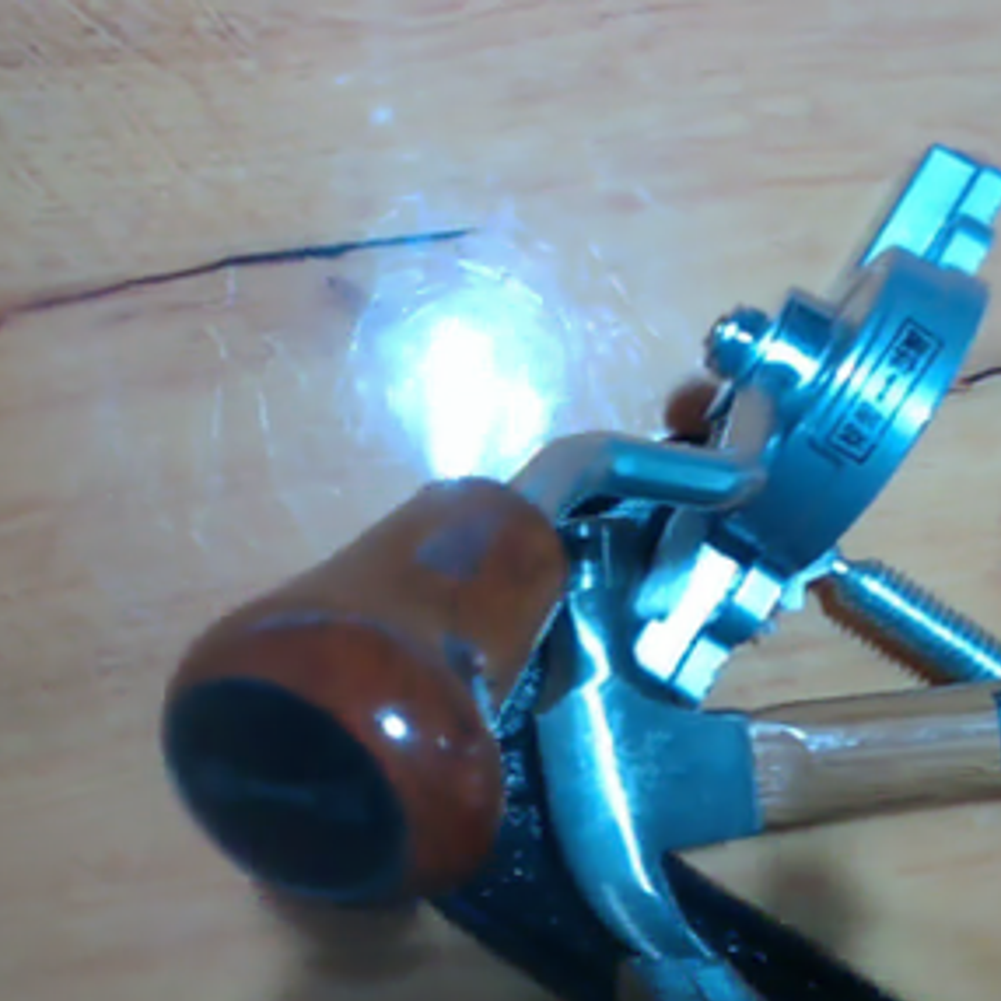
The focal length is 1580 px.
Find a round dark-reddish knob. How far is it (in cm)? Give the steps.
Position in the image: (330, 747)
Endpoints: (205, 635), (485, 712)
Span in pixels = √((485 − 205)² + (712 − 635)²) = 290 px
Real span ≈ 3.7 cm
Depth = focal length × real span / span in pixels = 1580 × 3.7 / 290 = 20.2 cm
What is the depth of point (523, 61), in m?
0.415
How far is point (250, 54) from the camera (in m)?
0.415
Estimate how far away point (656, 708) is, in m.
0.374
